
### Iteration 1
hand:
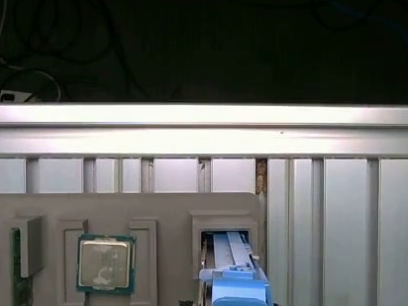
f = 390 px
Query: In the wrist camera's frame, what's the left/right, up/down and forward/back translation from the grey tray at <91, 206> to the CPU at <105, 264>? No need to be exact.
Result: 12 millimeters to the right; 36 millimeters down; 10 millimeters back

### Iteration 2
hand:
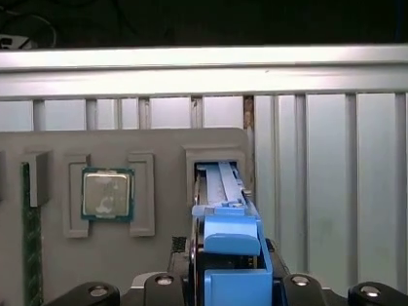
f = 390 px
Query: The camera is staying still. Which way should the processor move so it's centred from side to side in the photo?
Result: right
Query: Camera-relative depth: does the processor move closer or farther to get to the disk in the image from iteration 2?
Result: closer
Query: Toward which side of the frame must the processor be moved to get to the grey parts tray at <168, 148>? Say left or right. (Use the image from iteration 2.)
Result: right
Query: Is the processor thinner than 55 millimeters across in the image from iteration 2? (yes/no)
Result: yes
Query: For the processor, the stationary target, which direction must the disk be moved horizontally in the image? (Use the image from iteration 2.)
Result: left
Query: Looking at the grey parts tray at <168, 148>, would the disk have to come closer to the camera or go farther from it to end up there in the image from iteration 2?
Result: farther
